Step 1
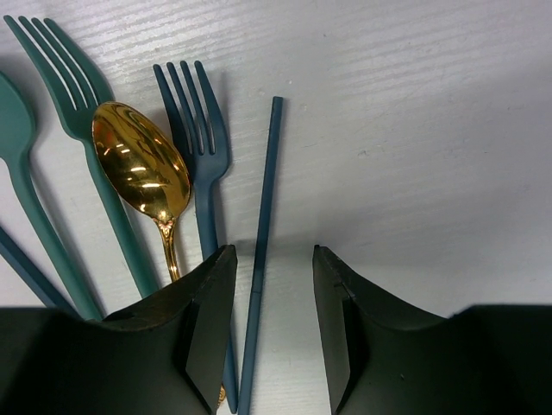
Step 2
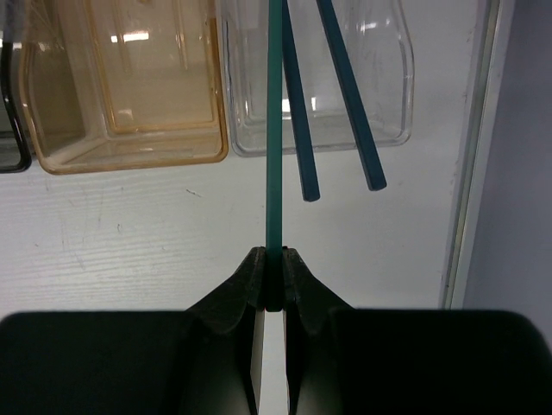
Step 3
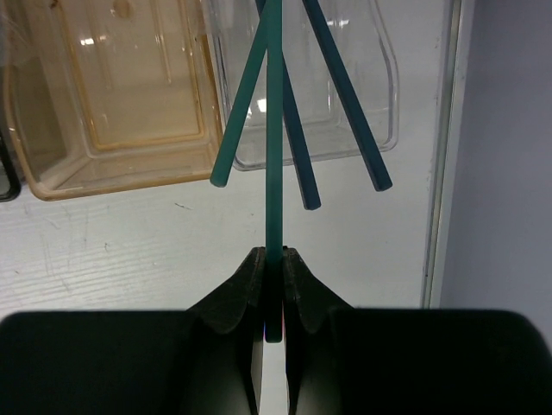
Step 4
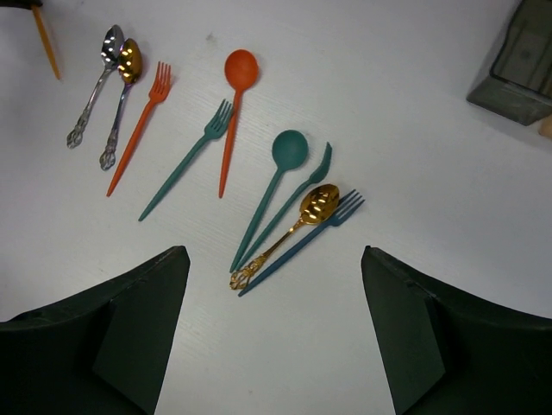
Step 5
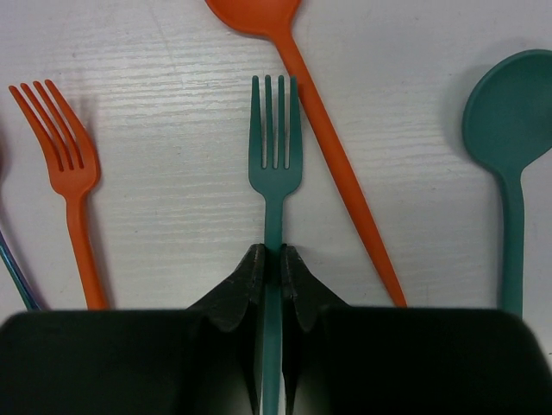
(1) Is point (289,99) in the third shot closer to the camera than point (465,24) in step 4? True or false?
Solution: true
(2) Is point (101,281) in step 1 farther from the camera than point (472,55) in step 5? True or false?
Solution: true
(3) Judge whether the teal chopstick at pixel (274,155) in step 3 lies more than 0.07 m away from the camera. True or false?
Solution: true
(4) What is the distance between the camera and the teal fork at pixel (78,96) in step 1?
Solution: 0.127 m
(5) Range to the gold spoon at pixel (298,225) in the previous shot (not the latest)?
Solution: 0.384 m
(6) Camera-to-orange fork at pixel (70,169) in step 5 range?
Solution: 0.147 m
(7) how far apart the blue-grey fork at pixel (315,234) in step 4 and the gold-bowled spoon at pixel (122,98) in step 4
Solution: 0.293 m
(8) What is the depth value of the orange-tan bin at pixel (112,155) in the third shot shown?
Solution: 0.198 m
